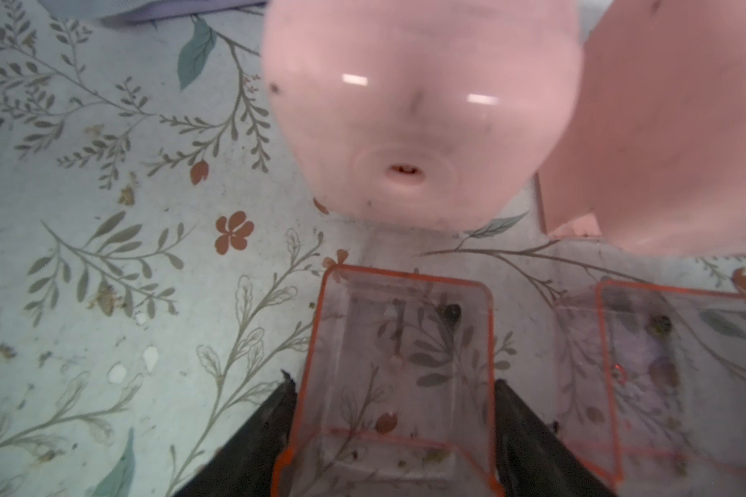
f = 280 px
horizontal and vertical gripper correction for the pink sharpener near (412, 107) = right 0.1 in, up 3.4 in
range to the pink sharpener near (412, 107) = 1.8 in
